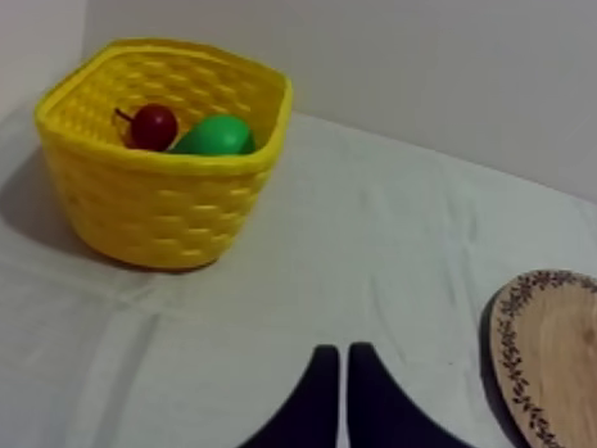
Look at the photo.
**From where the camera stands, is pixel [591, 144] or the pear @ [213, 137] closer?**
pear @ [213, 137]

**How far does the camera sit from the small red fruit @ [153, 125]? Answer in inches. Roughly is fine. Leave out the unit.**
18

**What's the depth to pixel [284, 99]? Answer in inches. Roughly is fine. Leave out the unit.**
16

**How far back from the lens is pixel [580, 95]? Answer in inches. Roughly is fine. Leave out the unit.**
23

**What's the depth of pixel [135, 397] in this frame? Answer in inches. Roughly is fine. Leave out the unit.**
11

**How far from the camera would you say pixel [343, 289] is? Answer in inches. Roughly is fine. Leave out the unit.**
16

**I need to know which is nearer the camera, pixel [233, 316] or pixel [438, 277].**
pixel [233, 316]

